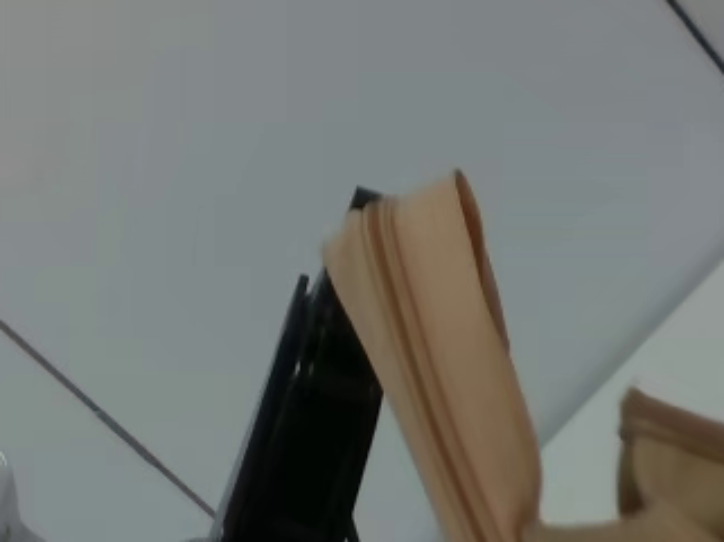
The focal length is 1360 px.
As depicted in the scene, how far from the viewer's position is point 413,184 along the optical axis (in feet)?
2.608

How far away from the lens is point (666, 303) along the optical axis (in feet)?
2.768

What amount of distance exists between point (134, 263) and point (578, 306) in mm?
268

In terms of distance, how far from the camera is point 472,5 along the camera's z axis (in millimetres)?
792

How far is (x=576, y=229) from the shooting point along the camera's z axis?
82.3 centimetres

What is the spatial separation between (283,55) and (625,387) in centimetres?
28.1

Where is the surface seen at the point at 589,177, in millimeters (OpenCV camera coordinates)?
(136, -56, 822)

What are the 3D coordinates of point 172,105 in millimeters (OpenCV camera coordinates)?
(-103, -90, 755)

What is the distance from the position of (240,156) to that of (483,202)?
14.7 centimetres

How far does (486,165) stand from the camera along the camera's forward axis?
31.68 inches

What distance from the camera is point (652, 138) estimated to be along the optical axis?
829 mm

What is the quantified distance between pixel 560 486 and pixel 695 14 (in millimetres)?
289

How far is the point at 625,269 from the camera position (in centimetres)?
83.4

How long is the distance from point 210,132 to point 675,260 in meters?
0.296

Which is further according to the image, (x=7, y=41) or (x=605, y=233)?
(x=605, y=233)

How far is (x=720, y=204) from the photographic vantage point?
84.5cm

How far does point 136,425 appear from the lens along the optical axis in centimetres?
76.9

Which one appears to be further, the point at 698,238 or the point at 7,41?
the point at 698,238

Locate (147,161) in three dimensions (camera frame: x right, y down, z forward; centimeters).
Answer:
(-11.7, -5.9, 75.5)

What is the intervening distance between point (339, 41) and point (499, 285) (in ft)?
0.559

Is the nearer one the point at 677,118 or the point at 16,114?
the point at 16,114
